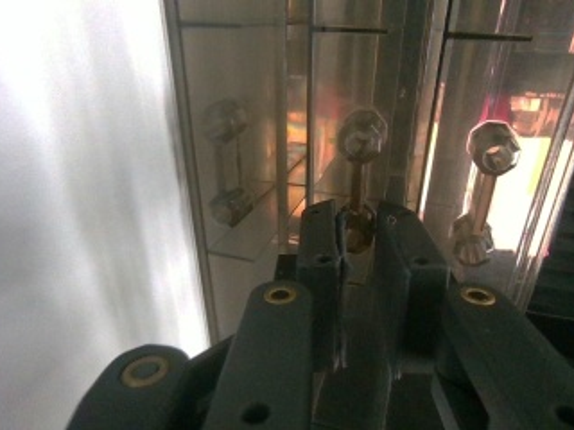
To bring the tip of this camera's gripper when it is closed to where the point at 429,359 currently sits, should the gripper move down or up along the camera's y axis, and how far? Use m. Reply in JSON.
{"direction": "down", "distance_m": 0.023}

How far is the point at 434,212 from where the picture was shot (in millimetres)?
87

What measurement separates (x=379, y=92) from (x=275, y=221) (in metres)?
0.049

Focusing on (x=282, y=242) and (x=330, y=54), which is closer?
(x=330, y=54)

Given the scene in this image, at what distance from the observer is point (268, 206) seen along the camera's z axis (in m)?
0.118

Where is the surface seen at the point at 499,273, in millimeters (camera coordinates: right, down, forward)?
(50, 14, 89)

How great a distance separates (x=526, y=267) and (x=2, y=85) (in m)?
0.125

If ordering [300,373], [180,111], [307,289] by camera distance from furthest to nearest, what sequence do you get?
[180,111], [307,289], [300,373]

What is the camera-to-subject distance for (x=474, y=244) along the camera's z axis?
3.81 inches

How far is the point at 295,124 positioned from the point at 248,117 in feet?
0.043

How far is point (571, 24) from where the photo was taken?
7.7 cm

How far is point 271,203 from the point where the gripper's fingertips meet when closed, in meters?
0.025

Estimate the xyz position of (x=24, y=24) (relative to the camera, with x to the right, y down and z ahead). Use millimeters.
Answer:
(-47, -35, 74)

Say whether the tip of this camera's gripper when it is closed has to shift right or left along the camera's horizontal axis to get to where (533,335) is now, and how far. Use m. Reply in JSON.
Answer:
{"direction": "right", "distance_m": 0.021}

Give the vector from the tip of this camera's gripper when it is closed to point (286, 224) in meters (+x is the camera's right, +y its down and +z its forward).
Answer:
(-0.018, -0.003, 0.008)

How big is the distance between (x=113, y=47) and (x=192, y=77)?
2.1cm

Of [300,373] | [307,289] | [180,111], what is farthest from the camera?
[180,111]

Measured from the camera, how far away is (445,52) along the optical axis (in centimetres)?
8.6

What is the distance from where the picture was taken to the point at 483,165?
0.290 feet

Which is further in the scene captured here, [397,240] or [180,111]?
[180,111]

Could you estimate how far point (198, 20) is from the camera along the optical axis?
10.1cm

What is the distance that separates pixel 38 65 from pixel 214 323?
103 mm

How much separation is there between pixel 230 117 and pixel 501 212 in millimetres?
77

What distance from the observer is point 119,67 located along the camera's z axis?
96 millimetres

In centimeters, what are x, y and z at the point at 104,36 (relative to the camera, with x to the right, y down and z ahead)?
(-4.1, -4.0, 9.0)

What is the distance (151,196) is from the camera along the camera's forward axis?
0.375ft
